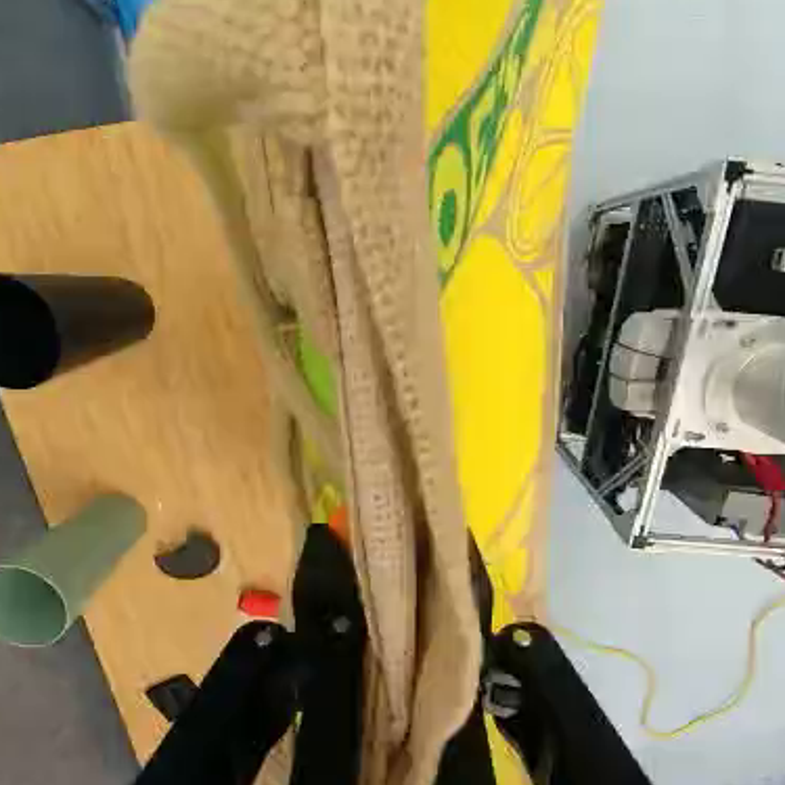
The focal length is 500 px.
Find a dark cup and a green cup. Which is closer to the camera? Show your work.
Dark cup: pixel (24, 327), depth ~ 44.1 cm
Green cup: pixel (28, 595), depth ~ 49.0 cm
Depths: 44.1 < 49.0
Closer to the camera: dark cup
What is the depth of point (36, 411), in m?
0.578
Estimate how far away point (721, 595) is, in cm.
144.0
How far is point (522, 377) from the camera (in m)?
0.291
